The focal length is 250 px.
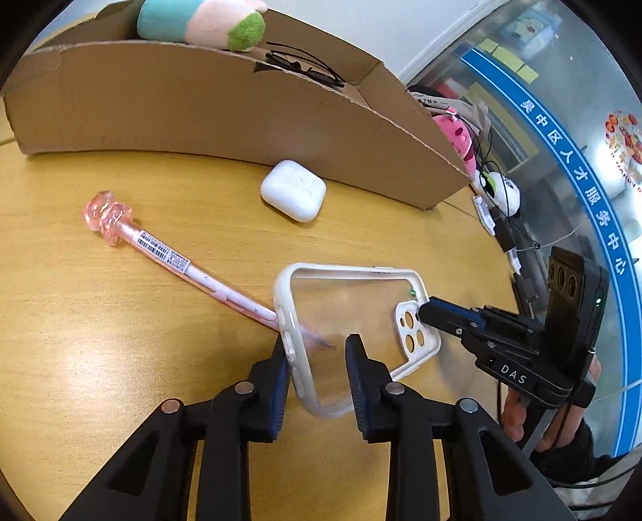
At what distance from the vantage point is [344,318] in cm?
15.2

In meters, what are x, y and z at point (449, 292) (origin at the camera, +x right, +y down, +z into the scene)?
(0.150, 0.019, 0.251)

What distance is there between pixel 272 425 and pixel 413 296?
16.9 centimetres

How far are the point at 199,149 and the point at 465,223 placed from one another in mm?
441

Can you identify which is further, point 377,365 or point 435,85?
point 435,85

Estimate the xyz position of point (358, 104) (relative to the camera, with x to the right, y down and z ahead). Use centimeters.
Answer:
(2.5, -10.4, 12.2)

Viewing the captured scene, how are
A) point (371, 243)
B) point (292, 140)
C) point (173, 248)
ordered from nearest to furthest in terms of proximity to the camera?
1. point (173, 248)
2. point (292, 140)
3. point (371, 243)

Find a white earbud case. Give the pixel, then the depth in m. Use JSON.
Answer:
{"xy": [293, 190], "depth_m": 0.155}

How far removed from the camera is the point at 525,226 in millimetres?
602

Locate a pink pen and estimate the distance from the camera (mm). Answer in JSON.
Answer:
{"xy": [161, 251], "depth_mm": 102}

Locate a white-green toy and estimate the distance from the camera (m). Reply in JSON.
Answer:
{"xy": [498, 192], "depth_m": 0.539}

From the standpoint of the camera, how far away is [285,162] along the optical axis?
0.162 metres

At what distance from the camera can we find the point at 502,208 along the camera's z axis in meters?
0.544

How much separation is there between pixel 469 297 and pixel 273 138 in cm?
29.3

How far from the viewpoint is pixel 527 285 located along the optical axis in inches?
20.89

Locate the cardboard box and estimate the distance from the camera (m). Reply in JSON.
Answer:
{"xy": [181, 108], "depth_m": 0.099}

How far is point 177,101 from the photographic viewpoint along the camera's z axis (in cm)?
9.3

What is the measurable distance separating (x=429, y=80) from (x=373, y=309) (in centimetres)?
119.4

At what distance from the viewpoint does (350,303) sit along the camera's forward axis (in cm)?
15.9

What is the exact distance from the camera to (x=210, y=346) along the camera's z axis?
0.110 m

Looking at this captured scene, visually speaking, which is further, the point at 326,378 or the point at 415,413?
the point at 326,378
